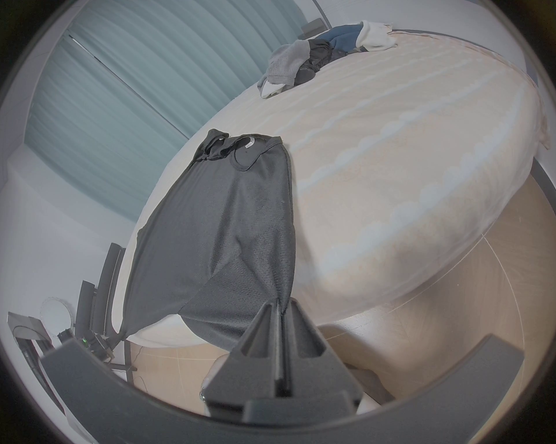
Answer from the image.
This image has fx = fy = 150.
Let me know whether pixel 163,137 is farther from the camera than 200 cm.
no

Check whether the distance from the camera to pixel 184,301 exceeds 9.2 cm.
yes

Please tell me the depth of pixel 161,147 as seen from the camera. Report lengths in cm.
126.8

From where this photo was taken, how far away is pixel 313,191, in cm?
13.3

